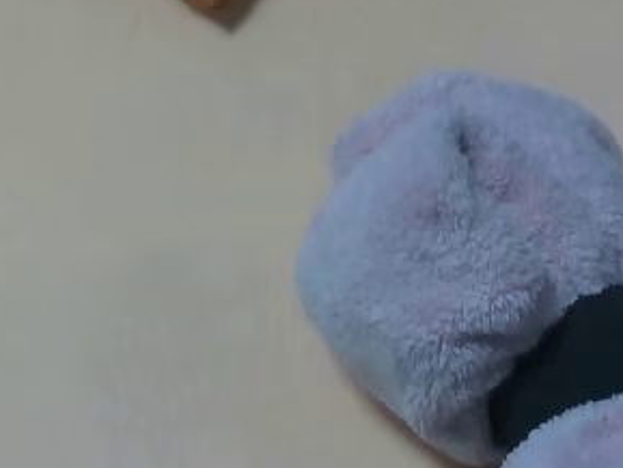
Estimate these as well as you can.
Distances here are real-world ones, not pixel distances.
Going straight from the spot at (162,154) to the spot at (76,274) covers 5 centimeters.
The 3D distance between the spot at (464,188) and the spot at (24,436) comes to 16 centimeters.
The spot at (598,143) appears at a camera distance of 36 centimeters.
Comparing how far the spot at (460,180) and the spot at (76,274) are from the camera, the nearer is the spot at (460,180).
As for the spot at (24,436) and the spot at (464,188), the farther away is the spot at (24,436).
